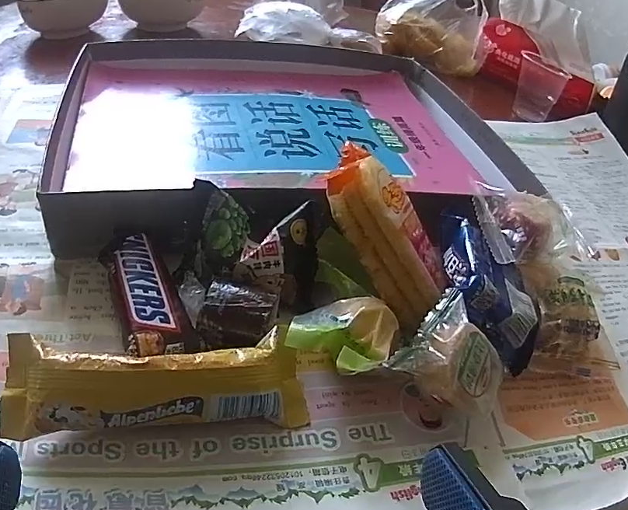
distance from camera to pixel 197,190? Roughly is fine.
about 209 millimetres
distance from camera to pixel 144,468? Roughly is fine.
about 151 millimetres
distance from camera to pixel 444,127? Roughly is fine.
about 390 millimetres
distance from camera to pixel 256,483? Roughly is fine.
about 157 millimetres
